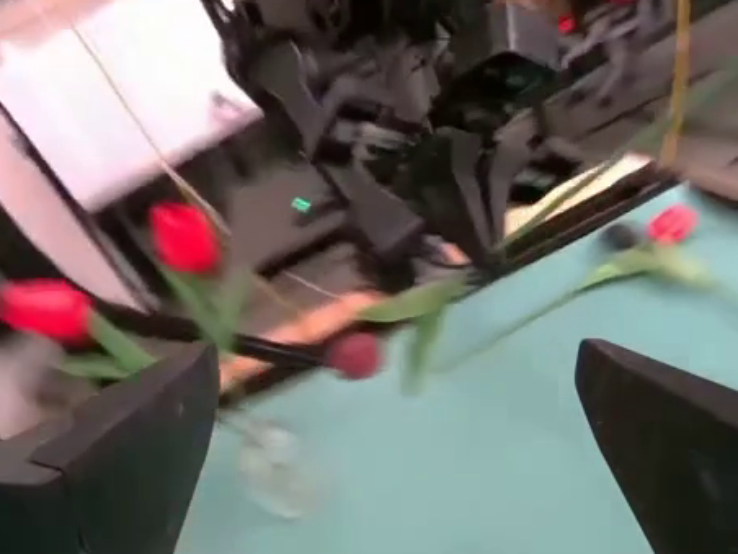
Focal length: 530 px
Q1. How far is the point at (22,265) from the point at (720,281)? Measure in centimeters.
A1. 71.8 cm

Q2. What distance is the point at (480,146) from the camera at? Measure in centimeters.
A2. 30.8 cm

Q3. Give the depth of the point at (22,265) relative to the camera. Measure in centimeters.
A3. 55.5 cm

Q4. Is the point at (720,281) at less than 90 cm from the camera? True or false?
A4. True

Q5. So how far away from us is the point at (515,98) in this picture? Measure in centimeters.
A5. 31.4 cm

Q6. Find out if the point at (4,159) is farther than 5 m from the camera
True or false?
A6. False

